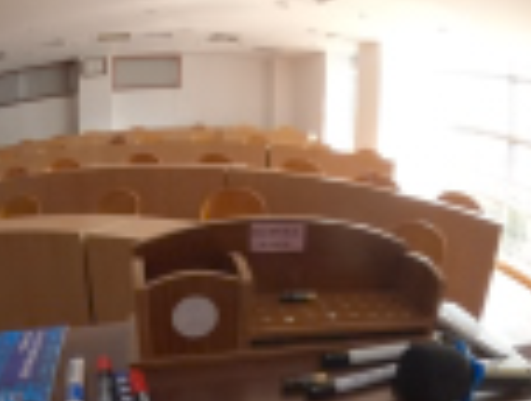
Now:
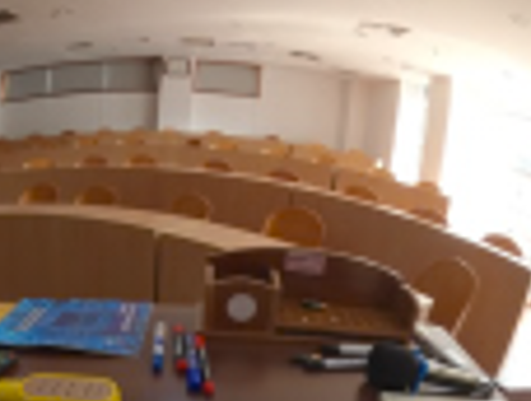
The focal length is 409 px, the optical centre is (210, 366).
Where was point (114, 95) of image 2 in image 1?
[32, 104]
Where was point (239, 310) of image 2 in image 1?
[193, 321]
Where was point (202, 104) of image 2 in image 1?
[122, 102]
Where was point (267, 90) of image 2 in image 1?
[188, 79]
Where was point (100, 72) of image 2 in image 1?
[16, 82]
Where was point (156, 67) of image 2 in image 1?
[72, 70]
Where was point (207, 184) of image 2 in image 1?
[134, 177]
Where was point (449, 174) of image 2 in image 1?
[386, 139]
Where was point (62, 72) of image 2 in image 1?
out of view
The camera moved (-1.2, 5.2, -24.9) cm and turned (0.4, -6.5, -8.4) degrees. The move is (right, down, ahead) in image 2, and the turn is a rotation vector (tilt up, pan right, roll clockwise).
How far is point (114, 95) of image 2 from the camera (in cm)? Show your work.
In image 1: (32, 104)
Lens distortion: too large to triangulate
Depth by eye: about 575.3 cm
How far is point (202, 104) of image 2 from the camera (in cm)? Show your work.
In image 1: (122, 102)
Lens distortion: too large to triangulate
Depth by eye: about 594.2 cm
